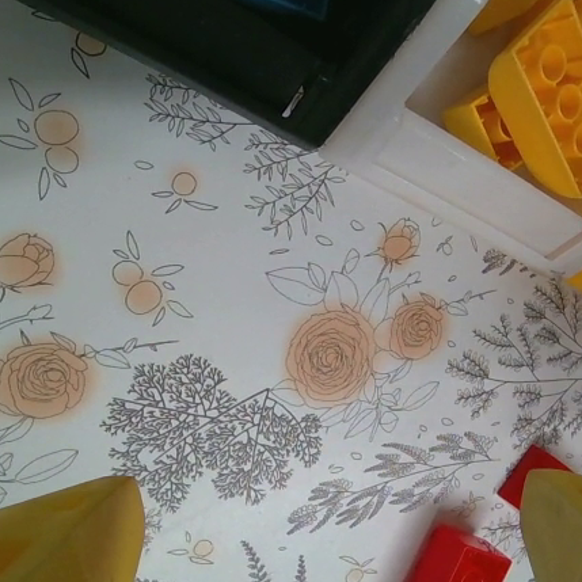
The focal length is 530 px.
Question: If I add a logo on one half, which half keeps it off the part of the white bin @ 453,155, left or right?
A. right
B. left
Answer: B

Question: Which side of the yellow bricks @ 560,92 is its near side to the gripper, left or right, as the camera sees it?
A. right
B. left
Answer: B

